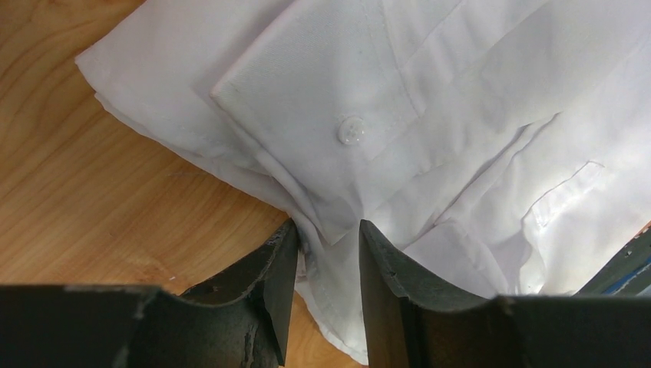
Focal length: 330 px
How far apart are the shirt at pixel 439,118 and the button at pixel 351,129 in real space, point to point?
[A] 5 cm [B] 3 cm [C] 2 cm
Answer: [A]
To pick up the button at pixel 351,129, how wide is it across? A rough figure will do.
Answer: 1 cm.
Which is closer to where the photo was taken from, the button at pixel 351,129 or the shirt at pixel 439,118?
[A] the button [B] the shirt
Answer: [A]
